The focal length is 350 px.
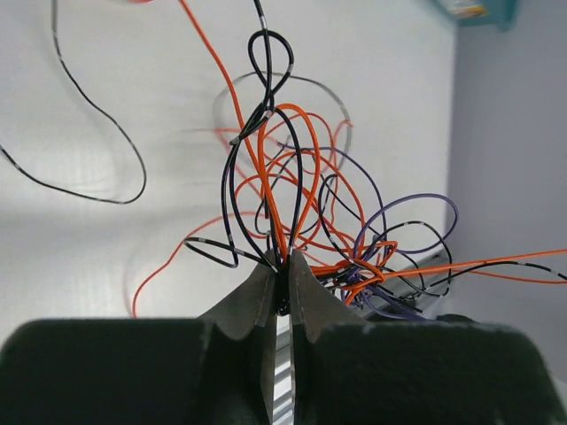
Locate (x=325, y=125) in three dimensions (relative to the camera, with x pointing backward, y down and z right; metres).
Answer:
(-0.366, -0.100, 0.055)

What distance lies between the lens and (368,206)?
44.3cm

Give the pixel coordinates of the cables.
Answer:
(301, 195)

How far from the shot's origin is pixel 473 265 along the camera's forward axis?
0.731 m

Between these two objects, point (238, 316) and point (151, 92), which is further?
point (151, 92)

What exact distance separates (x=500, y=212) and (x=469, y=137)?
170 mm

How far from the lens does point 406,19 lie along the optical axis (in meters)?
0.443

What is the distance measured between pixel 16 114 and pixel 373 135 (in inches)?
14.05

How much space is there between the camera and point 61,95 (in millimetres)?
209

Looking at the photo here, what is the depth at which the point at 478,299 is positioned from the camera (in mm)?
732

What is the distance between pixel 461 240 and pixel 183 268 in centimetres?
66.9

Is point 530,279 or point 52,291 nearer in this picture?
point 52,291

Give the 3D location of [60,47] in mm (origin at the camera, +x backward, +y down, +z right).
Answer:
(-205, -102, -124)

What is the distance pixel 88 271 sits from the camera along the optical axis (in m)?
0.234

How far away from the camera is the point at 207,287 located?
298 mm

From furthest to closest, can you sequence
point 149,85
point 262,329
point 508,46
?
point 508,46, point 149,85, point 262,329

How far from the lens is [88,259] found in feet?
0.764

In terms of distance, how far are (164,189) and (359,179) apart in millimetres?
246
